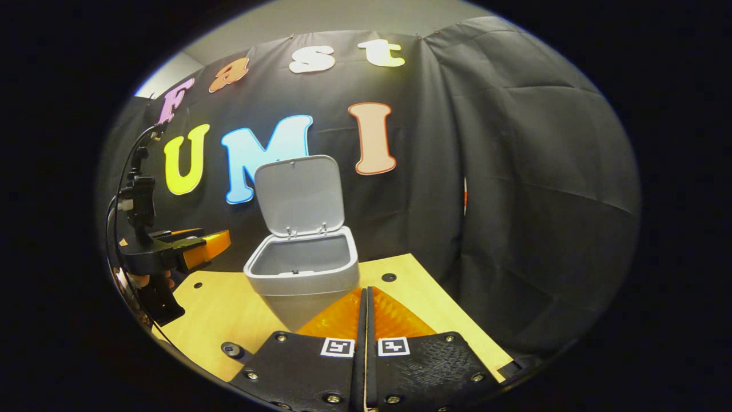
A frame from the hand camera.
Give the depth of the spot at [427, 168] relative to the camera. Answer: 0.687 m
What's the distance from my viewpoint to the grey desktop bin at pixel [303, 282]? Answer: 0.253 m
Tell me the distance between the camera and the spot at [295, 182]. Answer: 0.372 m
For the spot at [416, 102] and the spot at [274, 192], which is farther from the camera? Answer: The spot at [416, 102]
